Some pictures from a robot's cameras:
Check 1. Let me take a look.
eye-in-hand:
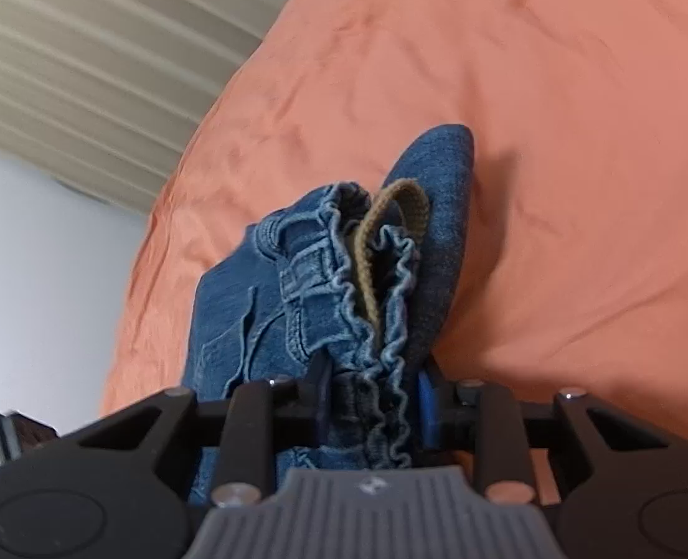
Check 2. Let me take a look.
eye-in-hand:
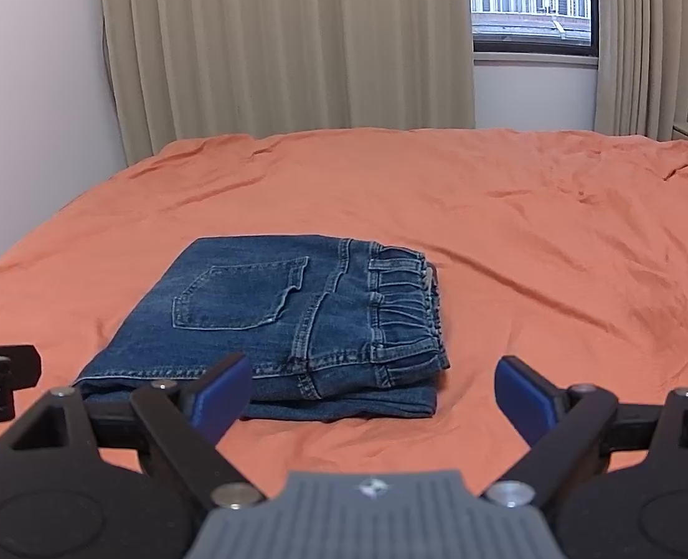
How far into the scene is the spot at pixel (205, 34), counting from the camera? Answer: 160.7 cm.
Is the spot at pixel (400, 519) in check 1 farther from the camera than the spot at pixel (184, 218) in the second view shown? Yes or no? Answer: No.
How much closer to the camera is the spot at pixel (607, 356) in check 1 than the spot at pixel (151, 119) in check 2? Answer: 166.1 cm.
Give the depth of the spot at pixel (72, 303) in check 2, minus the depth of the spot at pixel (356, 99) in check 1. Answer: 15.0 cm.
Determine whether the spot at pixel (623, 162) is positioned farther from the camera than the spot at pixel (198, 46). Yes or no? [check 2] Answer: No.
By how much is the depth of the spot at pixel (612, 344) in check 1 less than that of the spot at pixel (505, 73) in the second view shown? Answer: 154.8 cm.
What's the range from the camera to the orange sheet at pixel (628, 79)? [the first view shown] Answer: 15.0 cm.
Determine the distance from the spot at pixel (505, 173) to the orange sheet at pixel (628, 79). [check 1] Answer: 7.0 cm.
